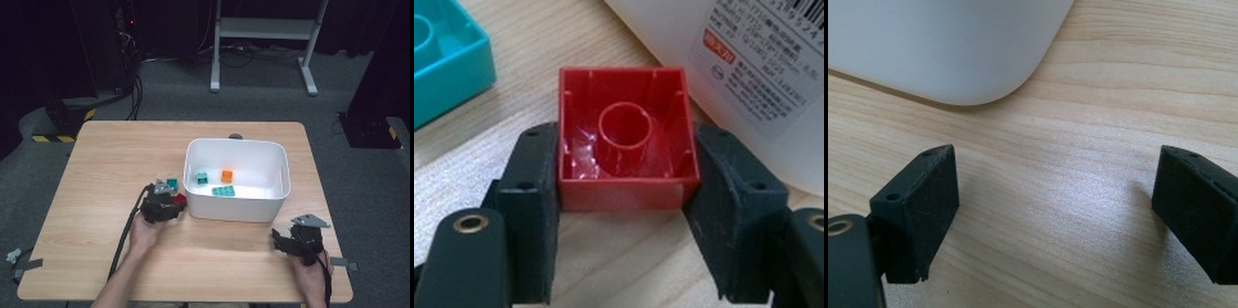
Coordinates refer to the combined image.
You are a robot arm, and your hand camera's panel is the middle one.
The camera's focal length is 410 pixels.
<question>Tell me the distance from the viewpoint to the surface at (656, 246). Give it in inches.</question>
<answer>around 4.3 in</answer>
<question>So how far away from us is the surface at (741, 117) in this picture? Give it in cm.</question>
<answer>around 10.2 cm</answer>
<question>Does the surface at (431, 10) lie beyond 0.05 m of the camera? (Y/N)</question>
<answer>Y</answer>
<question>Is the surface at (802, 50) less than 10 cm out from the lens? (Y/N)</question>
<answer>Y</answer>
